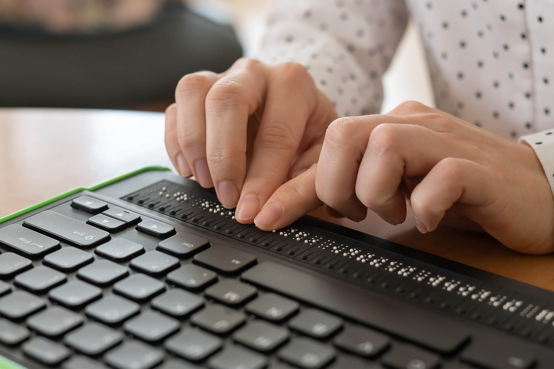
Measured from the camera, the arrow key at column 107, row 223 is 35 centimeters away.
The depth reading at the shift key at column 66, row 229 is 34 centimeters.
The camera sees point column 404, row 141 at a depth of 33 centimeters.
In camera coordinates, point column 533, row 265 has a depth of 35 centimeters.
